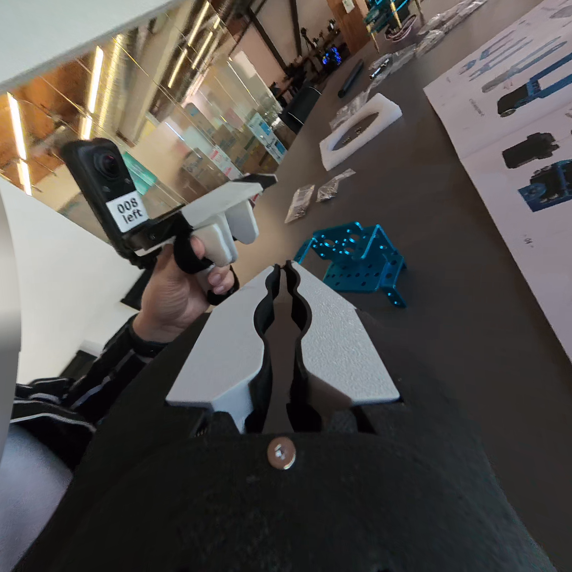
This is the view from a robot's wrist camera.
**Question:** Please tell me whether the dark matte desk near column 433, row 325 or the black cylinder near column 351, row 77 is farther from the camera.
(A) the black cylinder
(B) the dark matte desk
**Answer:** (A) the black cylinder

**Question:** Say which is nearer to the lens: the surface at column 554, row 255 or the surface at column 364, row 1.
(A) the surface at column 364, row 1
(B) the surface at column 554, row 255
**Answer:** (B) the surface at column 554, row 255

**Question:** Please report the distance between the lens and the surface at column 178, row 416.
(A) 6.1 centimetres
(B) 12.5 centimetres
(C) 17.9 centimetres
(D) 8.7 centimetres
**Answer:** (A) 6.1 centimetres

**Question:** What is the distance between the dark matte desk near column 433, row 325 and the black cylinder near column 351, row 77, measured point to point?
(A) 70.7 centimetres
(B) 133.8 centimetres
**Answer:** (A) 70.7 centimetres

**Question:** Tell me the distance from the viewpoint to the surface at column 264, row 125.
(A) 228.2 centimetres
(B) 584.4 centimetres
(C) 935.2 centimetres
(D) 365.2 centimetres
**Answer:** (D) 365.2 centimetres

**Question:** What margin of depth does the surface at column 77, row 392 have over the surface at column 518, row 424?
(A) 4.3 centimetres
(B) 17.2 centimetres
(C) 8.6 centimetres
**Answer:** (B) 17.2 centimetres

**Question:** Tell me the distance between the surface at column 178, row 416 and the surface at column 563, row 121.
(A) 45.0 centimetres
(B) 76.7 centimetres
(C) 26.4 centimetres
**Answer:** (C) 26.4 centimetres

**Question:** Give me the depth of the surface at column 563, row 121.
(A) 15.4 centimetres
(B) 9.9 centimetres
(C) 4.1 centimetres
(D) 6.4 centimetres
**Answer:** (A) 15.4 centimetres

